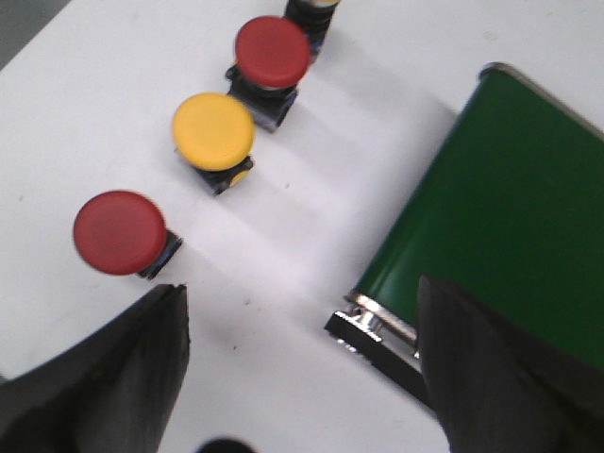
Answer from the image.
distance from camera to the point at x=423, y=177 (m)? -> About 0.249 metres
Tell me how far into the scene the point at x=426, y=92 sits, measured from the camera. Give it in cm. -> About 32.3 centimetres
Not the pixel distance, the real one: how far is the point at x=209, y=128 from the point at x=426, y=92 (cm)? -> About 17.3 centimetres
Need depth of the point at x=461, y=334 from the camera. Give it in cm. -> About 9.8 centimetres
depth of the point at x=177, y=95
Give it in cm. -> About 29.4 centimetres
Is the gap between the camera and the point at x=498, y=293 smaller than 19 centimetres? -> No
